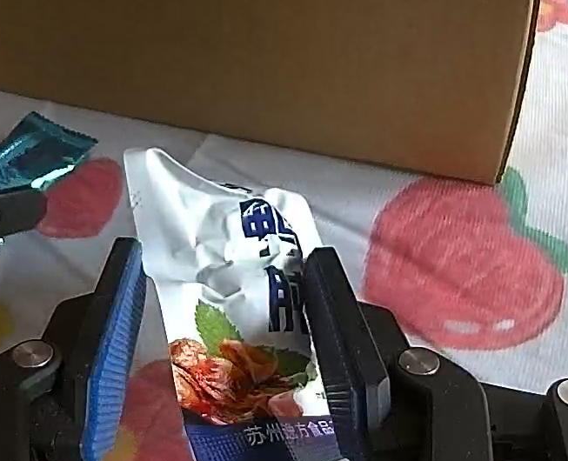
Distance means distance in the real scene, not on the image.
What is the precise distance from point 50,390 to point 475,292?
5.66 inches

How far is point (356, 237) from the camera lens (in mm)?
198

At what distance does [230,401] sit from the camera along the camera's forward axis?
0.100 m

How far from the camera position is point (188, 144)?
0.776 feet

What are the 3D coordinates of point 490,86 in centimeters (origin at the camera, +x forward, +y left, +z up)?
(16.2, -6.8, 4.4)

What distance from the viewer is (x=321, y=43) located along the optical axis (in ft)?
0.561

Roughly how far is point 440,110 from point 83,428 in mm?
152

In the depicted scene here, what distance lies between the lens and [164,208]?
117 mm

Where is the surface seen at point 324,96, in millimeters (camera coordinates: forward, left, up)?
(193, -15, 49)

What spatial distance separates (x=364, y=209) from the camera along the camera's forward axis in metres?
0.206

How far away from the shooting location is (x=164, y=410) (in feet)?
0.550

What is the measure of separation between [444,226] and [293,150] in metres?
0.073

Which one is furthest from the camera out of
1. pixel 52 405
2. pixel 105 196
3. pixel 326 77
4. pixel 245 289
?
pixel 105 196

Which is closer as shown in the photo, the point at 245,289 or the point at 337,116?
the point at 245,289

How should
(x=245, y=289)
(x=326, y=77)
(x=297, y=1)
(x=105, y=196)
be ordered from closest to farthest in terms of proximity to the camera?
(x=245, y=289), (x=297, y=1), (x=326, y=77), (x=105, y=196)

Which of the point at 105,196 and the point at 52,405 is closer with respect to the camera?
the point at 52,405

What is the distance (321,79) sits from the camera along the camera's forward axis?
7.30 inches

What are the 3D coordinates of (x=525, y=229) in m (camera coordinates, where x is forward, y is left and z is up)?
(0.189, -0.092, -0.003)

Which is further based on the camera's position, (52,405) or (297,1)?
(297,1)

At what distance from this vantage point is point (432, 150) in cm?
19.7

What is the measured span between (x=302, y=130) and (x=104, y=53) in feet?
0.305

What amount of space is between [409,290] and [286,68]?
0.296ft

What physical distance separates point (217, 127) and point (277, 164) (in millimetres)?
33
